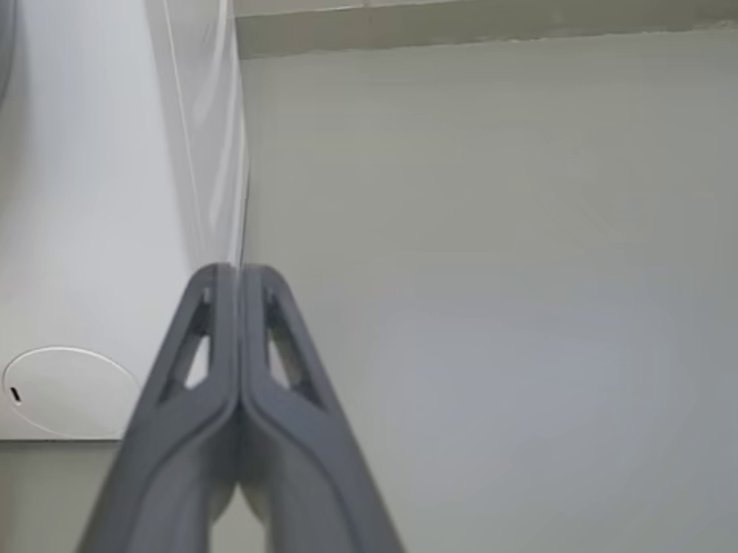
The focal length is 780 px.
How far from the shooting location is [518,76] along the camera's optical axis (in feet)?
3.596

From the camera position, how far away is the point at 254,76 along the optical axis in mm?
1110

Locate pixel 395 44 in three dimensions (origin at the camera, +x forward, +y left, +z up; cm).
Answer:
(116.4, -4.0, 34.6)

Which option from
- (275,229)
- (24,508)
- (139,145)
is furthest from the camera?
(275,229)

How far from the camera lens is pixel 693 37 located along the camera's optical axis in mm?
1179

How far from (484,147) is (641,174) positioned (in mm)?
166

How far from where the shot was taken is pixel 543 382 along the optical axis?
67.7 centimetres

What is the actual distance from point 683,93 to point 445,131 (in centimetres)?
30.3

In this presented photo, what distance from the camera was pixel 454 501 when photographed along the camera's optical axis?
23.27 inches

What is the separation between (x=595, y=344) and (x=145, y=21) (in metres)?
0.481

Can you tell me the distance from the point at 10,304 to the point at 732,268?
2.055 feet

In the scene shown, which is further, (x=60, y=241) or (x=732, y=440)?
(x=732, y=440)

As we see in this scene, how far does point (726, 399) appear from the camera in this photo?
66.5 cm

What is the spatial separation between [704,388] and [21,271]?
51.7 cm

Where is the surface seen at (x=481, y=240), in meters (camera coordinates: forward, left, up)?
(0.817, -0.108, 0.038)

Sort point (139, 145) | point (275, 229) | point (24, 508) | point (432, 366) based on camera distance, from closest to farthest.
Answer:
point (139, 145)
point (24, 508)
point (432, 366)
point (275, 229)

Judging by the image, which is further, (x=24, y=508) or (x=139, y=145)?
(x=24, y=508)

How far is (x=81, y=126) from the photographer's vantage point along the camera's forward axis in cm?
40.6

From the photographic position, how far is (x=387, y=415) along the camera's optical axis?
64.7 cm

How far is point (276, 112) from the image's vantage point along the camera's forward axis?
102.8 centimetres

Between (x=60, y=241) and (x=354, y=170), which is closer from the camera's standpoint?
(x=60, y=241)

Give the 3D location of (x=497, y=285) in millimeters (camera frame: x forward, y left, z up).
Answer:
(764, -114, -6)

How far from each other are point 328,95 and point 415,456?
58.5cm
